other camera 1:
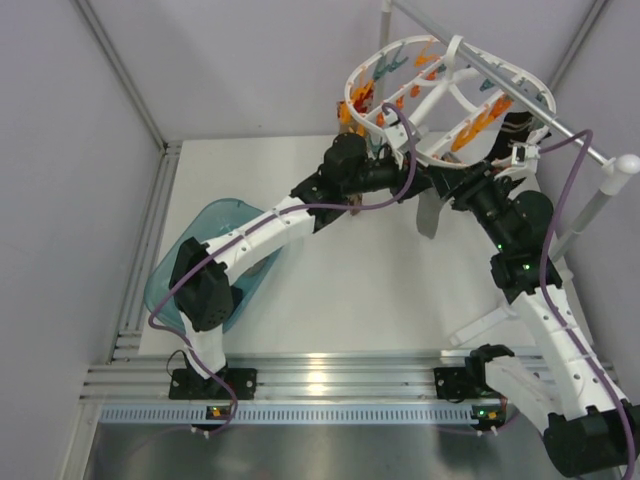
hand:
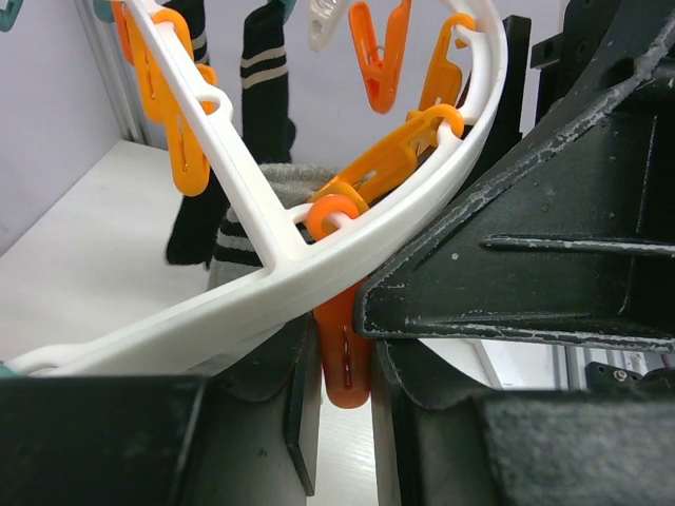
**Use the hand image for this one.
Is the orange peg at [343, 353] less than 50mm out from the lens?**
no

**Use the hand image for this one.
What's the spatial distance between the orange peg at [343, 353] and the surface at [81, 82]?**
Approximately 642mm.

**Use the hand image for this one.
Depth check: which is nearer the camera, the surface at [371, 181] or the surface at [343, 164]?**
The surface at [371, 181] is closest.

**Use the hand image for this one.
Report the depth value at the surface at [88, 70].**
Estimated at 574mm.

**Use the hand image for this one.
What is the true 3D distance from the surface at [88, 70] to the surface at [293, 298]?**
Just about 655mm.

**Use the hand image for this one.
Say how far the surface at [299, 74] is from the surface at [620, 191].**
~527mm

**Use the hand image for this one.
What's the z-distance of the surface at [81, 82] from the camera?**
Approximately 570mm.

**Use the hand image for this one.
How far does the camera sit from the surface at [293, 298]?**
Its depth is about 89mm.

